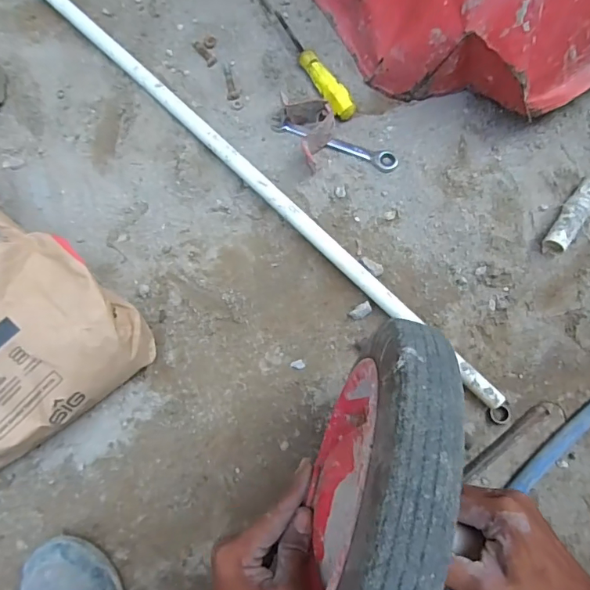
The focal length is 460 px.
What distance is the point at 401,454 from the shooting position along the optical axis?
0.767 feet

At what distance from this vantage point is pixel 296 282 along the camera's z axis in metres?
0.555

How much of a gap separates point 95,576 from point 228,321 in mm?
298

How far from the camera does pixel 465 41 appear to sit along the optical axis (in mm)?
534

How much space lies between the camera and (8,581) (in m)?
0.470

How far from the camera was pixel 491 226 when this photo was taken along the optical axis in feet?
1.859

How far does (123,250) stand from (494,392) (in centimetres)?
45.8

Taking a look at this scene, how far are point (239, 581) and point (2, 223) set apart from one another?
0.432 m

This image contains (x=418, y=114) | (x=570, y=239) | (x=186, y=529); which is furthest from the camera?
(x=418, y=114)

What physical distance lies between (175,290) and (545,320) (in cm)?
43.7

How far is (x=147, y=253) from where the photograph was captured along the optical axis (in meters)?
0.561

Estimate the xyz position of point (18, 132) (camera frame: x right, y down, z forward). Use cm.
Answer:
(-35.4, -20.7, 59.0)

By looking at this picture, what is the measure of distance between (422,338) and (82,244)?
440 millimetres

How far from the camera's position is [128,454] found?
1.651 feet

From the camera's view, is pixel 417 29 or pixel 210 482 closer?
pixel 210 482

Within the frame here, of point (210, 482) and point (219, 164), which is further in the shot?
point (219, 164)

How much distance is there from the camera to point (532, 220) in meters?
0.572

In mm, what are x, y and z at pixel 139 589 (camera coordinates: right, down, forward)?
(-167, 317, 473)

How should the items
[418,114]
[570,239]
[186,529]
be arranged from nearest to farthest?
[186,529], [570,239], [418,114]

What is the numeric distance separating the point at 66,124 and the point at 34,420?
38.3 centimetres

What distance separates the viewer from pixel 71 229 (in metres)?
0.565

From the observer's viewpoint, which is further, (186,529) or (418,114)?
(418,114)

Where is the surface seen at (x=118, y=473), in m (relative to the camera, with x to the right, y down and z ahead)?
(-0.197, 0.200, 0.498)
